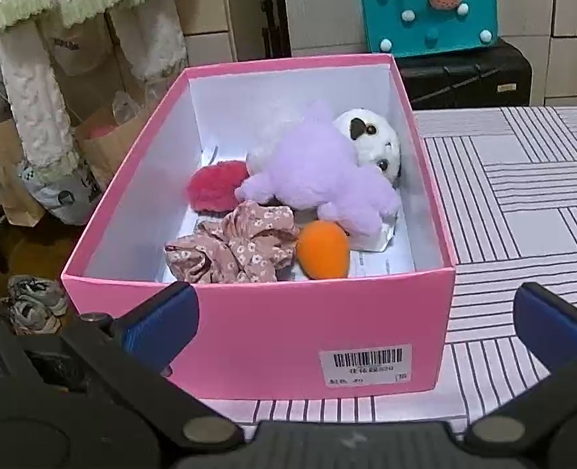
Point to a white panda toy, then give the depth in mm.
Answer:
(372, 147), 396 mm

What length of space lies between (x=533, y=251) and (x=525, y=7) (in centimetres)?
99.1

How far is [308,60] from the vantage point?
0.441 metres

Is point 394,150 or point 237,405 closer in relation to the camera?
point 237,405

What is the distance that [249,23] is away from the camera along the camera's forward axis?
52.38 inches

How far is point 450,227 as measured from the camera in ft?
1.321

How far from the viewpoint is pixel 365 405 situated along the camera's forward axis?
0.288 metres

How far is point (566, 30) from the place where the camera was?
1.083m

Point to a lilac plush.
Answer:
[325, 172]

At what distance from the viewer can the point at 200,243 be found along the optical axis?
0.330m

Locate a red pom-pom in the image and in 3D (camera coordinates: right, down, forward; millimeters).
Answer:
[216,186], at (-64, -41, 429)

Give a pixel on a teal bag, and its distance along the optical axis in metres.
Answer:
[428,1], 0.919 metres

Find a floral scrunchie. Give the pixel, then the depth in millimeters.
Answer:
[232,245], 328 millimeters

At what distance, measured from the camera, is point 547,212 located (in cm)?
39.8

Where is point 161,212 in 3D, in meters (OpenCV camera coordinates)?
(-0.104, -0.016, 0.393)

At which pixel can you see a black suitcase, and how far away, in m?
[467,78], 0.970 m

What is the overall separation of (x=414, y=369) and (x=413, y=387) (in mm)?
21

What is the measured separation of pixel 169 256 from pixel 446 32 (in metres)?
0.879

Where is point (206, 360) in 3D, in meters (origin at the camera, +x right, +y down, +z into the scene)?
(-0.047, 0.072, 0.274)

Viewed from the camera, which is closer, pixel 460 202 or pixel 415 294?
pixel 415 294

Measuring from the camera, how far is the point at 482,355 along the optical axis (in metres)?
0.303

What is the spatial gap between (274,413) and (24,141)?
34.01 inches

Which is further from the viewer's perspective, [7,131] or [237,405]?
[7,131]
